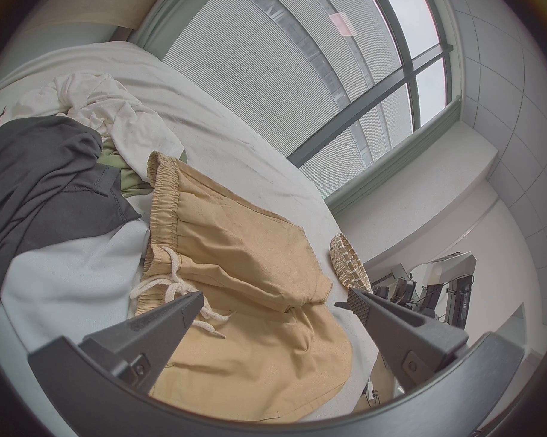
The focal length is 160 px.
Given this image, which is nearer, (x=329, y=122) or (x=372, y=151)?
(x=329, y=122)

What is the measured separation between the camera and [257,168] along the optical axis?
0.56 metres

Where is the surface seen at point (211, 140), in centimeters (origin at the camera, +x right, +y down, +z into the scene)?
(-18.5, -23.4, 41.3)

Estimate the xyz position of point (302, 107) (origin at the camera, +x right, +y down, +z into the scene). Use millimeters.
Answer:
(243, -921, 1097)

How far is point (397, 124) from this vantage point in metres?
1.28

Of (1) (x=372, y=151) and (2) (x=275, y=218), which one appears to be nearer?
(2) (x=275, y=218)

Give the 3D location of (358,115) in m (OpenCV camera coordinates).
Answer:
(0.765, -0.915, 1.113)

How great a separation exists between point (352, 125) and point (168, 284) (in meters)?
1.66

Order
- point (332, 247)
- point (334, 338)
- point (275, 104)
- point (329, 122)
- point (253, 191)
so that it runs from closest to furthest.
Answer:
1. point (334, 338)
2. point (253, 191)
3. point (332, 247)
4. point (275, 104)
5. point (329, 122)

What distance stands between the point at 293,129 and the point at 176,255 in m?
1.40

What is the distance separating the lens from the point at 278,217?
1.457 ft

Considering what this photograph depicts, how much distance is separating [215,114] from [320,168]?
124.2 cm

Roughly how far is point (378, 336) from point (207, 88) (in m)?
1.28

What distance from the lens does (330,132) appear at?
1.23 meters

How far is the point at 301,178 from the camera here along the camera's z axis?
120.2 cm

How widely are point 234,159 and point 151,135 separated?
0.27 metres

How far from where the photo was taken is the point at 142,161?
0.585 ft

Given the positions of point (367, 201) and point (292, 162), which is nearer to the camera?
point (292, 162)

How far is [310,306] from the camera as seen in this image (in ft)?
0.94

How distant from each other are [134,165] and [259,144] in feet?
2.48

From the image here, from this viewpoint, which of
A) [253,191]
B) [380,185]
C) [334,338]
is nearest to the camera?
[334,338]

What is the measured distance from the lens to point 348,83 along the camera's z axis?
38.50 inches

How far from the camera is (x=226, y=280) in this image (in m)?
0.17
